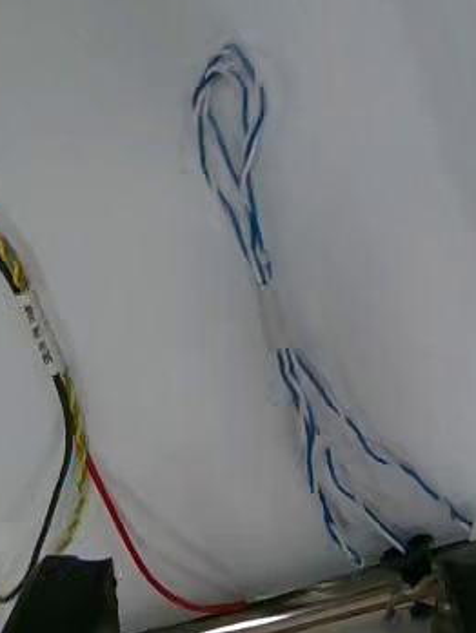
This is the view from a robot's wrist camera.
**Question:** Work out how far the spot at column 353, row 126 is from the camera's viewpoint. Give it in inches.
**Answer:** Around 6.5 in.

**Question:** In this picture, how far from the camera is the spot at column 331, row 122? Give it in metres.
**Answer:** I'd estimate 0.166 m.

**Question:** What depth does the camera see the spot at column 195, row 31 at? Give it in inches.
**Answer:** Estimated at 6.3 in.

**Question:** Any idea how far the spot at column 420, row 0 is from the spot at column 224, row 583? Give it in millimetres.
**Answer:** That's roughly 174 mm.

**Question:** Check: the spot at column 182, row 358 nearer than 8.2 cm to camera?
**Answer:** no

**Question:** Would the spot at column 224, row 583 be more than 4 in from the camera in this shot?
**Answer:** yes

